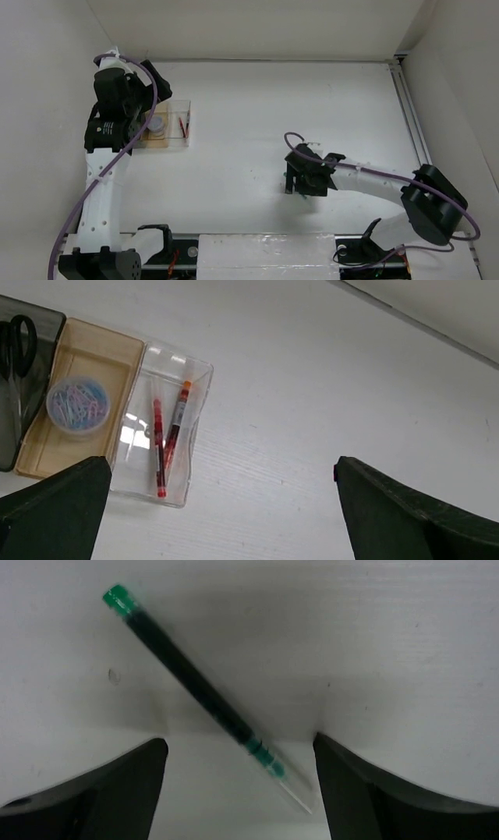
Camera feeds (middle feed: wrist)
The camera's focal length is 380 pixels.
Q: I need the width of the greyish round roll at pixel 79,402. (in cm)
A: Roughly 5.7 centimeters.
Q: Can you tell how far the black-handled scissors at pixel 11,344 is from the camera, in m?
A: Roughly 0.380 meters.
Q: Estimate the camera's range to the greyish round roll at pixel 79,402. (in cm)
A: Roughly 37.7 centimeters.
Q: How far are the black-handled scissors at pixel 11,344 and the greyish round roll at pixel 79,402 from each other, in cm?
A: Roughly 9.2 centimeters.
